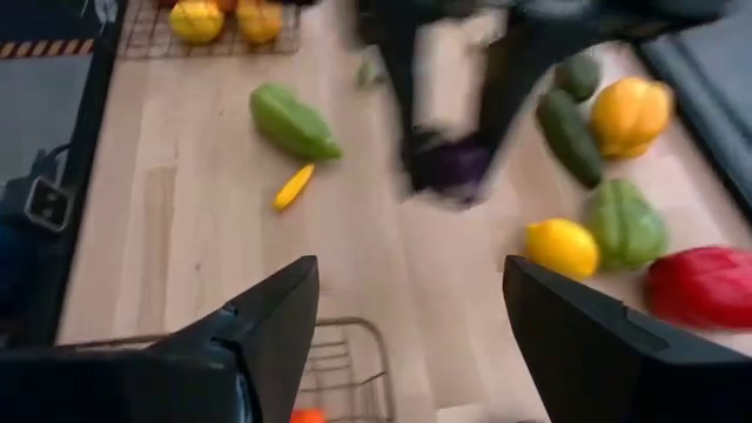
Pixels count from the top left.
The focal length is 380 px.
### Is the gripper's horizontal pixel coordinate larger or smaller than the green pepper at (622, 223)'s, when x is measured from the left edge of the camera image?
smaller

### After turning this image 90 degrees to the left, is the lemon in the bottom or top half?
top

